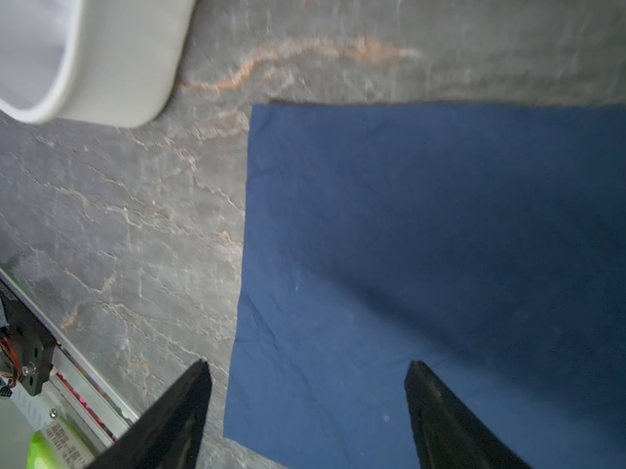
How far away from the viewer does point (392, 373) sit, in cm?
From the look of it, point (392, 373) is 14.1cm from the camera.
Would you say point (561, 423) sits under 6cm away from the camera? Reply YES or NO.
NO
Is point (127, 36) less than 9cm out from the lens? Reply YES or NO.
NO
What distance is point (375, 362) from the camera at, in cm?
Point (375, 362) lies at roughly 14.4cm from the camera.
